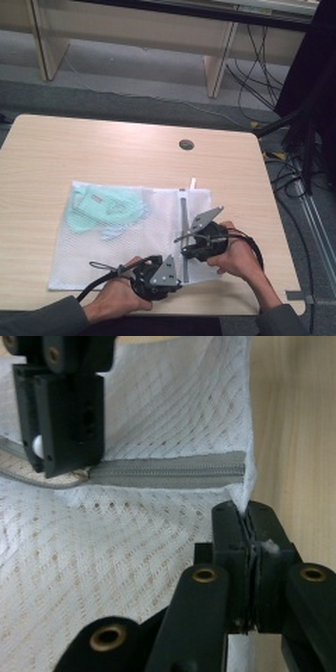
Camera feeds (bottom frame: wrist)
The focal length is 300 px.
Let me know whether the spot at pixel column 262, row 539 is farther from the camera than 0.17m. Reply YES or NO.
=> NO
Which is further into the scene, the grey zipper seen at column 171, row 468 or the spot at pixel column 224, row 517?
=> The grey zipper seen at column 171, row 468
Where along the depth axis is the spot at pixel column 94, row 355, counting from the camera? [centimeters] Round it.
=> Approximately 10cm
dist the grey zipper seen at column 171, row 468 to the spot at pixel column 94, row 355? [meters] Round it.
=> Approximately 0.05m
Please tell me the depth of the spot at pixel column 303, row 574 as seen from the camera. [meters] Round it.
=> Approximately 0.06m
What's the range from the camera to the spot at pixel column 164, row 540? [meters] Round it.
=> Approximately 0.12m
